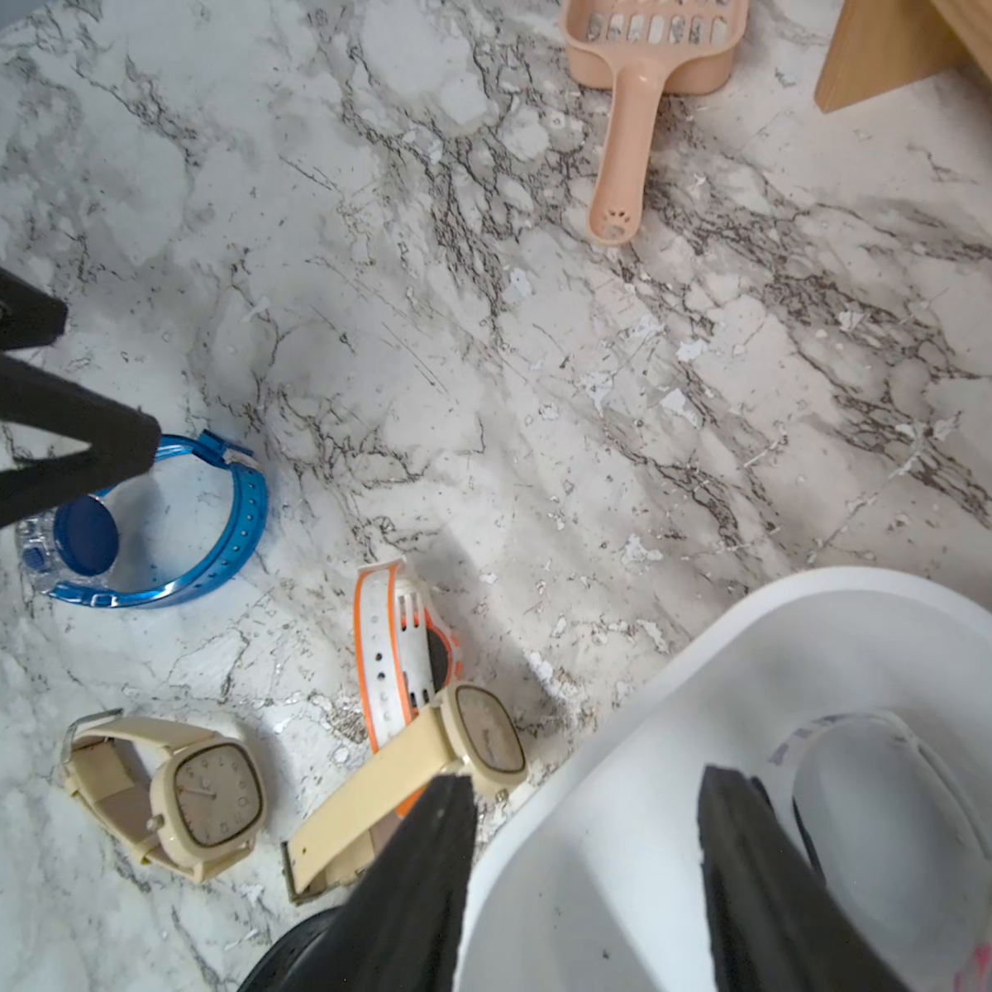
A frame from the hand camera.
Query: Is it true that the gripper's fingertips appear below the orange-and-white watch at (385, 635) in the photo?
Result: yes
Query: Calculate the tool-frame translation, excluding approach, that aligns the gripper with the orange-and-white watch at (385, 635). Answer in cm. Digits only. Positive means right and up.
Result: (-5.7, -2.5)
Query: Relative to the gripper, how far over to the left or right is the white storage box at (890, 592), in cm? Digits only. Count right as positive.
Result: 7.8
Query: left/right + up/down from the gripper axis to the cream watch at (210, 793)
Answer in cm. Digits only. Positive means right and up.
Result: (-11.7, -7.4)
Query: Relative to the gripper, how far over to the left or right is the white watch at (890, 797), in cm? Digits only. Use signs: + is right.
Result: 9.9
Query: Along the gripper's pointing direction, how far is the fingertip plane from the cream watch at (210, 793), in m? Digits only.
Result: 0.057
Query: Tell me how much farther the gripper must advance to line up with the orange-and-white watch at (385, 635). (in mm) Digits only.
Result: 72
